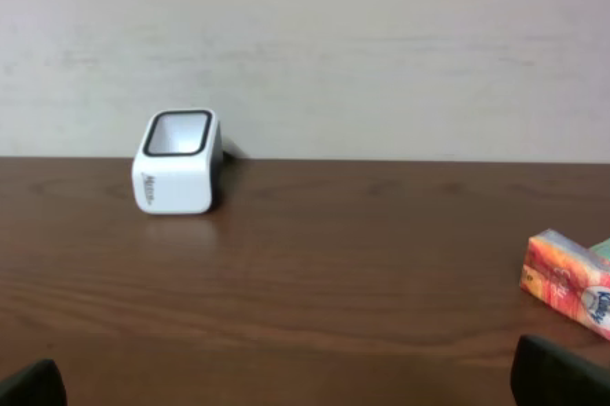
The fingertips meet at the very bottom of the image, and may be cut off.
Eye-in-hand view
**How far across, left or right, is the white box-shaped barcode scanner from the jaws?**
Left: 10.4 cm

**Would the hand remain short of the white box-shaped barcode scanner following a 90 cm forward move along its axis? Answer yes or no.**
No

